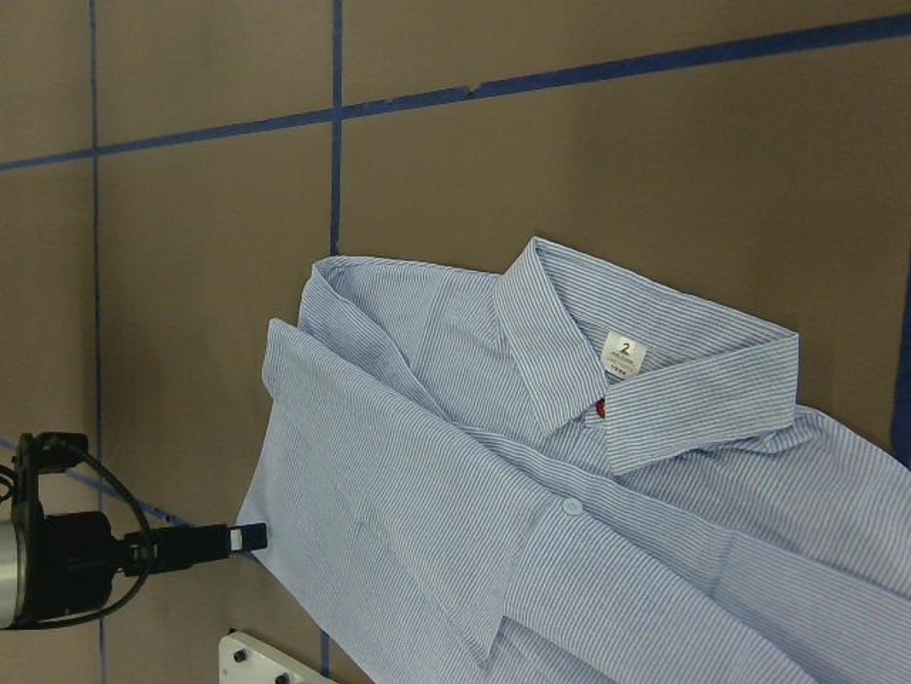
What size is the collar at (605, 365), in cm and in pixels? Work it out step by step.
Real size ≈ 17.1 cm
Endpoints: (501, 326), (776, 429)
Apparent size = sqrt((776 - 501)^2 + (429 - 326)^2) = 294 px
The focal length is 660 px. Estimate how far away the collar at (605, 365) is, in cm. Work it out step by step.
Depth = focal length * real size / apparent size = 660 * 17.1 / 294 = 38.4 cm
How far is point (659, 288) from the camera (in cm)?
37.7
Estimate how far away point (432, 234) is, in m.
0.47
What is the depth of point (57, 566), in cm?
46.8
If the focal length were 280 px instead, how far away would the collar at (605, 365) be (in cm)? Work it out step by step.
Depth = focal length * real size / apparent size = 280 * 17.1 / 294 = 16.3 cm
